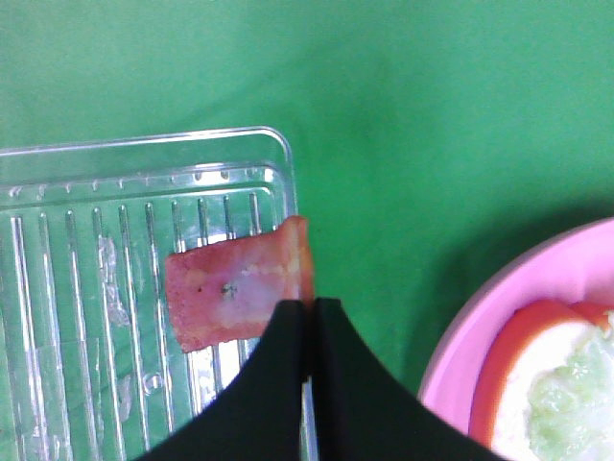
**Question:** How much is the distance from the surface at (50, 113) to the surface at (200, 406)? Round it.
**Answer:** Approximately 5 inches

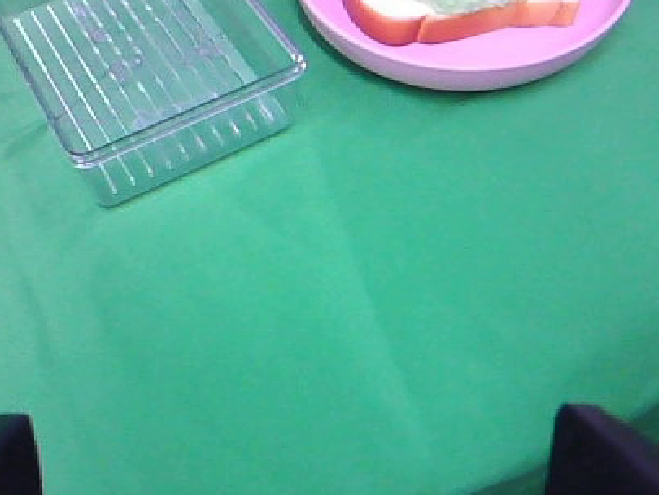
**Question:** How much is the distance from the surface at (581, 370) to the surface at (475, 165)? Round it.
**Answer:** Approximately 5 inches

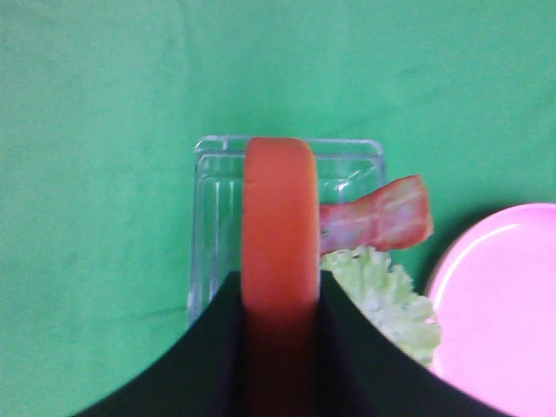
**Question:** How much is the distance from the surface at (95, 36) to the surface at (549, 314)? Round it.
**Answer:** Approximately 16 inches

